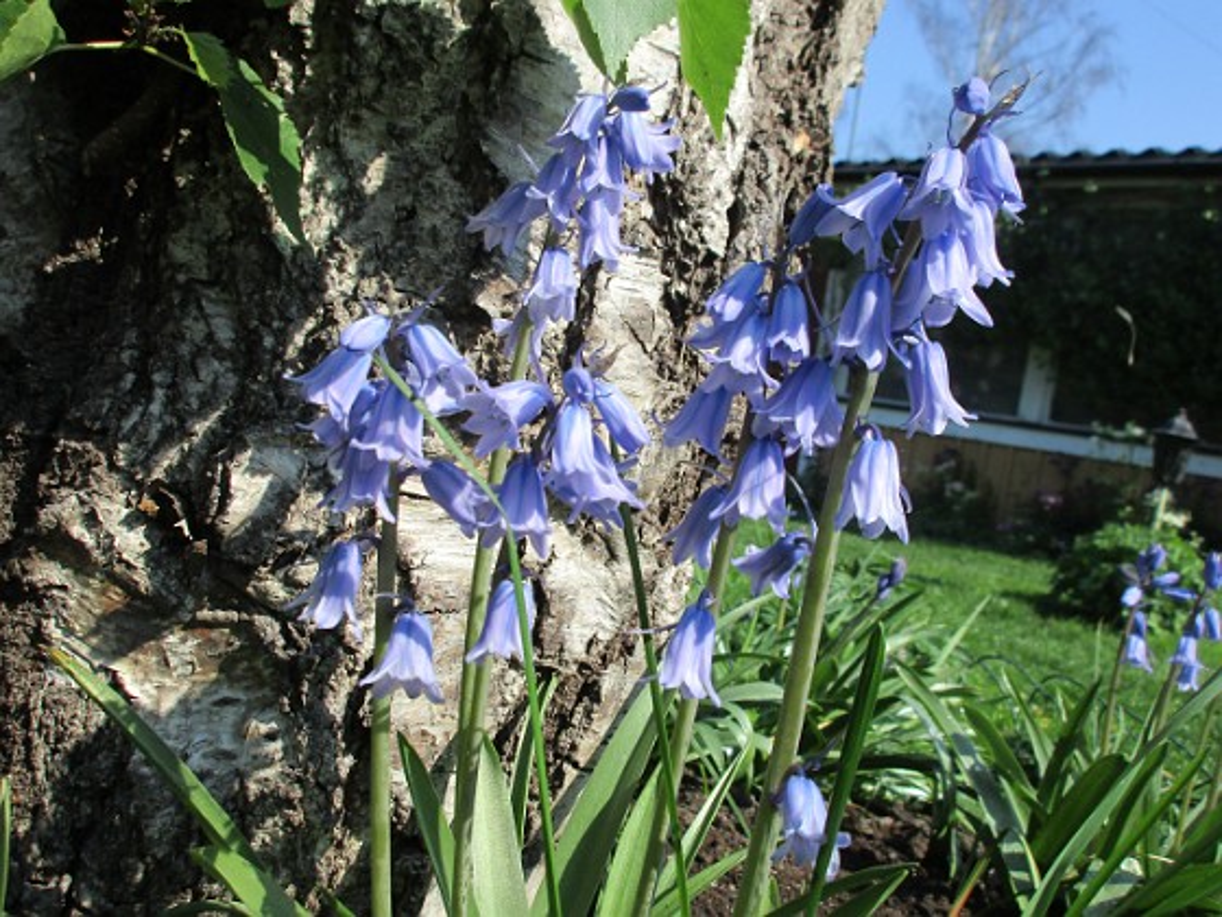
Measured from the camera, the green strap-shaped leaf located at (983,787) is 587mm away.
